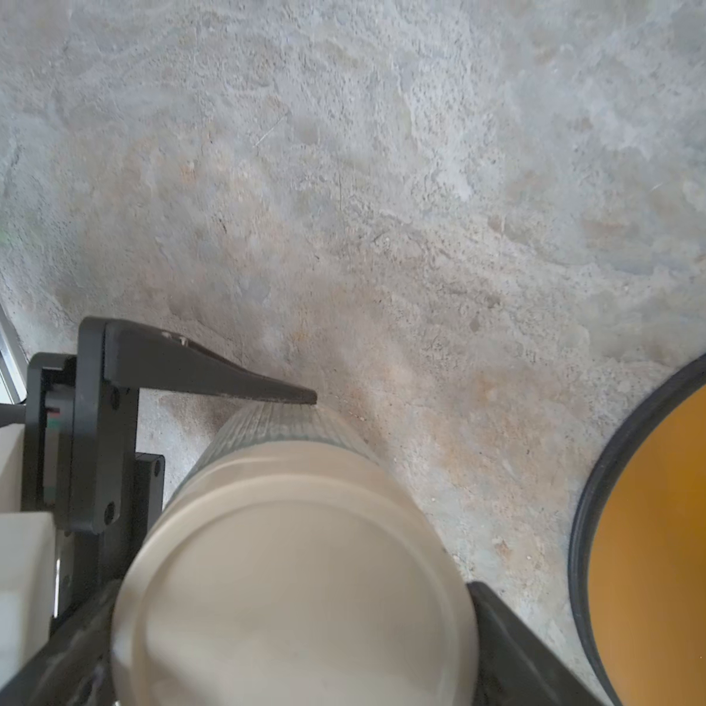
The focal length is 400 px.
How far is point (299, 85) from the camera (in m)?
0.223
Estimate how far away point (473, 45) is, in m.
0.195
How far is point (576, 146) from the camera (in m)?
0.186
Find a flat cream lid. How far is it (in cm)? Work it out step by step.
Location: (295, 586)
Endpoints: (129, 573), (457, 573)
Apparent size = 457 − 129 = 328 px
Actual size ≈ 7.1 cm
Depth = focal length × actual size ÷ apparent size = 400 × 7.1 ÷ 328 = 8.7 cm
